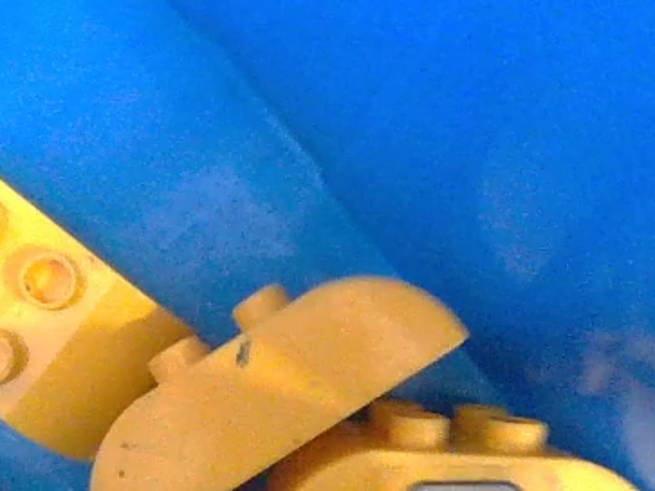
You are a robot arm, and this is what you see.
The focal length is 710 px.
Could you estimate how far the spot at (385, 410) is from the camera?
11.8 cm
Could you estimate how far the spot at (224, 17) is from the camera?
12.4 cm
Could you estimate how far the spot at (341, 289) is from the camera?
11.1 cm
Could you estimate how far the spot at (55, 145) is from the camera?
13.5 cm
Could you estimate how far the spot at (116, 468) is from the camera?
10.2 cm
